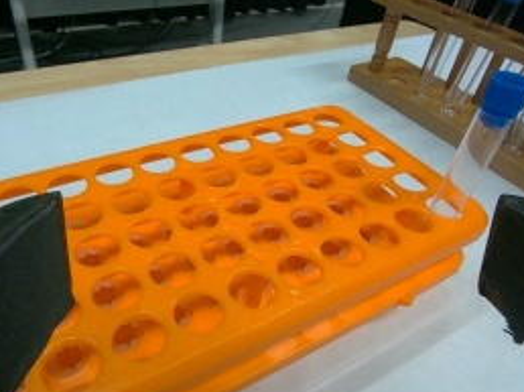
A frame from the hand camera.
In the camera's frame, what displacement brings the blue-capped tube at (510, 88) to where the orange rack at (256, 234) is? Give left/right, up/down and forward/back.
A. 9.5 cm to the left / 5.8 cm down / 2.8 cm forward
B. 9.5 cm to the left / 5.8 cm up / 2.8 cm forward
C. 9.5 cm to the right / 5.8 cm down / 2.8 cm forward
D. 9.5 cm to the right / 5.8 cm up / 2.8 cm forward
A.
Is the blue-capped tube too wide for a 3 cm grip?
A. Yes
B. No
B.
